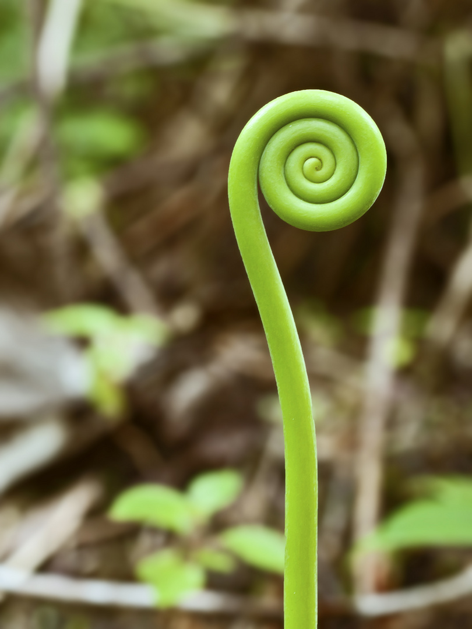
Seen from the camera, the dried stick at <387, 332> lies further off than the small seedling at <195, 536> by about 0.113 m.
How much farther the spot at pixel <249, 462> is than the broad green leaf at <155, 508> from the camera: 0.074 m.
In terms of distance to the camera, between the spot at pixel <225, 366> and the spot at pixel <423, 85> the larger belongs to the spot at pixel <423, 85>.
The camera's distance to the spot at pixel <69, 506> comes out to 0.295 m.
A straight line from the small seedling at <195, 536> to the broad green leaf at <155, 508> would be 0.021 m long.
